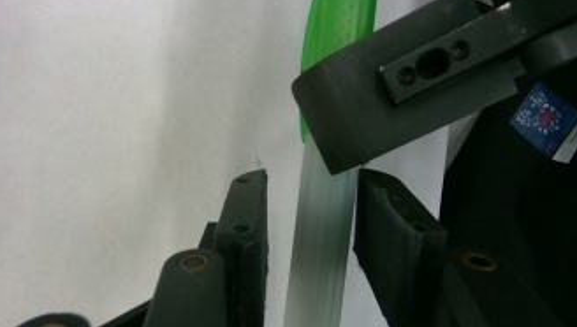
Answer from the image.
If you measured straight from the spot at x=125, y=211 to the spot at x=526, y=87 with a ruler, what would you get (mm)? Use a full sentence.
The distance from the spot at x=125, y=211 to the spot at x=526, y=87 is 310 mm.

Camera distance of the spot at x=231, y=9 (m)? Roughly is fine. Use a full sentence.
Relative to the camera, the spot at x=231, y=9 sits at a depth of 0.15 m.

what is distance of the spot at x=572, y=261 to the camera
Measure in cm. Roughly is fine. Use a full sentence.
The z-distance from the camera to the spot at x=572, y=261 is 26 cm.

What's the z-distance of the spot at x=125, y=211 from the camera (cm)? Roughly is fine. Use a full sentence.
From the viewpoint of this photo, the spot at x=125, y=211 is 14 cm away.

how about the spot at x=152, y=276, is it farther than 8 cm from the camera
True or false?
true

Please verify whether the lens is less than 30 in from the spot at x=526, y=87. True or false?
true

